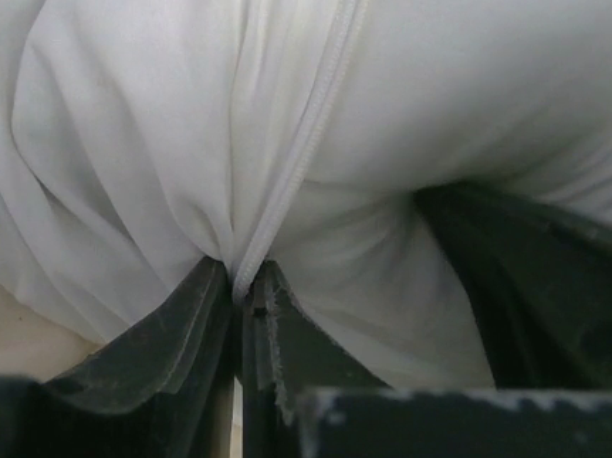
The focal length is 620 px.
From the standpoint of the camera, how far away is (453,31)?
12.1 centimetres

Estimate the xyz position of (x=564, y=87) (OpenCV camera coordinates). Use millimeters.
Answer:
(54, -30, 132)

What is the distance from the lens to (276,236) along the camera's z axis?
5.24 inches

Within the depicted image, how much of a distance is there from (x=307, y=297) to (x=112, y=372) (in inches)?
2.84

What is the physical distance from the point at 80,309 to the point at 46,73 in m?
0.062

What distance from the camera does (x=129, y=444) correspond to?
0.045 meters

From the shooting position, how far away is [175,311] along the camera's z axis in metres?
0.105

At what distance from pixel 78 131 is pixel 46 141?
0.040 feet

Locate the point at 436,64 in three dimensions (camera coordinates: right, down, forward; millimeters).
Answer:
(26, -33, 122)

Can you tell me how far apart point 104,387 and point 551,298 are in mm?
68

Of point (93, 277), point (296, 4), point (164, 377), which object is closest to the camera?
point (164, 377)

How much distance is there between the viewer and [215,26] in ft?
0.380

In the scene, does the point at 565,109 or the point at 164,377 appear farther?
the point at 565,109

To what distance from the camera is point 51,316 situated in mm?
163

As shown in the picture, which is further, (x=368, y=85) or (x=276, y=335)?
(x=368, y=85)

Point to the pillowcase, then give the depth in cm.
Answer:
[134, 108], 12.1 cm

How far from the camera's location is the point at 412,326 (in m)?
0.155

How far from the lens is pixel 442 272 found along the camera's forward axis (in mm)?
150
